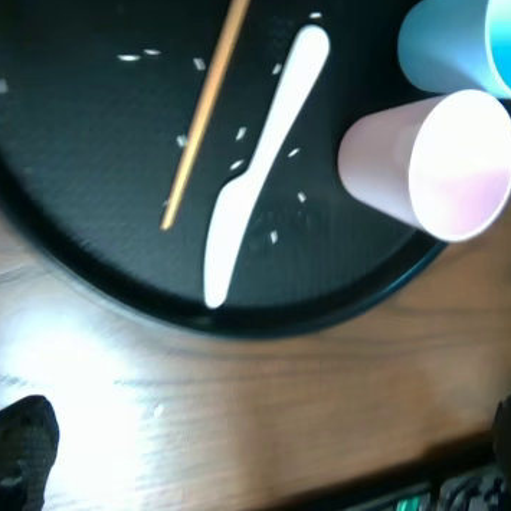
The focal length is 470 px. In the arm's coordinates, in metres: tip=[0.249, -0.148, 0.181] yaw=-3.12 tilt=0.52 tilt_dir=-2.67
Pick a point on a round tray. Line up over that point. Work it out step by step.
Round tray: at (66, 117)
Going straight down, the gripper lands at: (117, 241)
Error right in the image: about -0.021 m
Error up in the image: about 0.064 m
Image right, in the arm's axes = (cos(yaw), sin(yaw)) = (cos(-3.12), sin(-3.12)) = (-1.000, -0.022)
Image up, in the arm's axes = (-sin(yaw), cos(yaw)) = (0.022, -1.000)
Move = error right * image right + error up * image up = -0.021 * (-1.000, -0.022) + 0.064 * (0.022, -1.000) = (0.022, -0.064) m
New position = tip + move = (0.249, -0.148) + (0.022, -0.064) = (0.271, -0.212) m
Length of the move = sqrt(0.022^2 + (-0.064)^2) = 0.068 m
Lined up before the move (within 0.02 m)? 0.068 >= 0.02, so no
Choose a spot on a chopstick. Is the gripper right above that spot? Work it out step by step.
Chopstick: at (220, 77)
Going straight down, the gripper lands at: (117, 241)
Error right in the image: about 0.060 m
Error up in the image: about 0.089 m
Image right, in the arm's axes = (cos(yaw), sin(yaw)) = (cos(-3.12), sin(-3.12)) = (-1.000, -0.022)
Image up, in the arm's axes = (-sin(yaw), cos(yaw)) = (0.022, -1.000)
Move = error right * image right + error up * image up = 0.060 * (-1.000, -0.022) + 0.089 * (0.022, -1.000) = (-0.058, -0.090) m
New position = tip + move = (0.249, -0.148) + (-0.058, -0.090) = (0.191, -0.238) m
Length of the move = sqrt((-0.058)^2 + (-0.090)^2) = 0.107 m
Lined up (within 0.02 m)? 0.107 >= 0.02, so no
